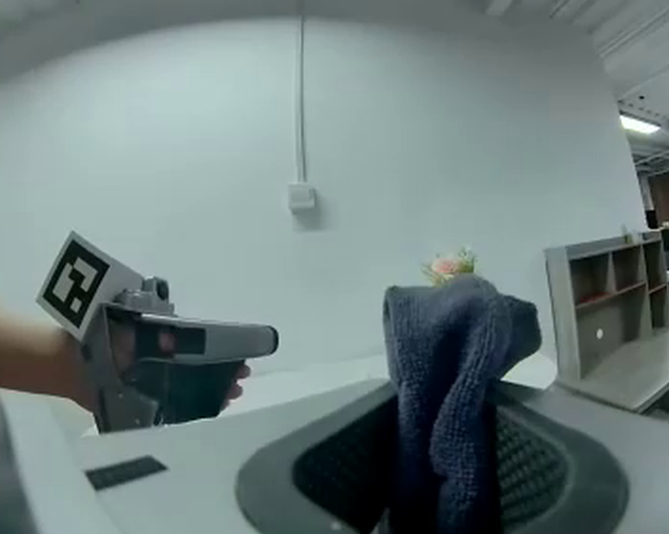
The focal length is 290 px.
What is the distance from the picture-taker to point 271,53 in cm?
105.3

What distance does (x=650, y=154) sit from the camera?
2.63 m

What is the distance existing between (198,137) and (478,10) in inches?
61.12

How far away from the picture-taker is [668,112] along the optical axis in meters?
1.69

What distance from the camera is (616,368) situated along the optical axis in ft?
2.78

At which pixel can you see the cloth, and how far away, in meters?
[444, 419], 0.087 meters

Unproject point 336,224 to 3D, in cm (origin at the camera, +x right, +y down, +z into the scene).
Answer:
(0.4, -14.9, 102.8)

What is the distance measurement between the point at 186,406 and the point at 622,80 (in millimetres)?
3609

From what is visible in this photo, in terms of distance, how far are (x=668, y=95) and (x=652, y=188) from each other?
2.82 meters

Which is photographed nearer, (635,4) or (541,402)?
(541,402)

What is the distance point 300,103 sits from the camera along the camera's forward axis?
3.424ft

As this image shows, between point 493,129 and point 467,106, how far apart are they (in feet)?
0.53

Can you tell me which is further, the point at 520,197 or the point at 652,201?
the point at 652,201

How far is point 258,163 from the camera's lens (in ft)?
3.40

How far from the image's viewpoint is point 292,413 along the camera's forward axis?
0.278ft

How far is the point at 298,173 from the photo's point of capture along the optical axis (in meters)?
1.03

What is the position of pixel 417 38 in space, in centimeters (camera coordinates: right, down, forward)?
(31.5, -106.2, 106.7)

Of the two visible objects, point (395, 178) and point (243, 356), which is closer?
point (243, 356)
